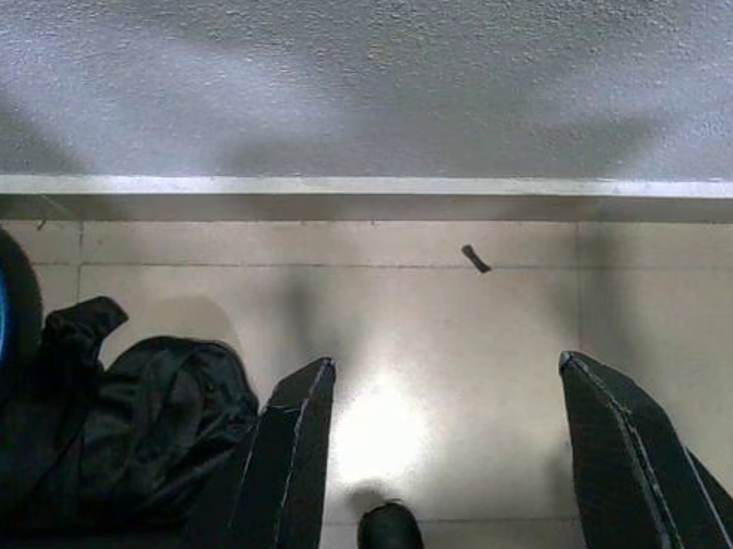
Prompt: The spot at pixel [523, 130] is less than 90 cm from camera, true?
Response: Yep.

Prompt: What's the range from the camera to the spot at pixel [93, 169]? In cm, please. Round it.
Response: About 58 cm.

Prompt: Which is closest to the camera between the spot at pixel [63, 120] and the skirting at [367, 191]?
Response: The spot at pixel [63, 120].

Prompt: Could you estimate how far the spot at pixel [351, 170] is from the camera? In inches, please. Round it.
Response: About 23 in.

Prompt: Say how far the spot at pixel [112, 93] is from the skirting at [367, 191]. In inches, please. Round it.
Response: About 10 in.

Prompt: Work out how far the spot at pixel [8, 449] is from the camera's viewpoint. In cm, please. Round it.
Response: About 52 cm.

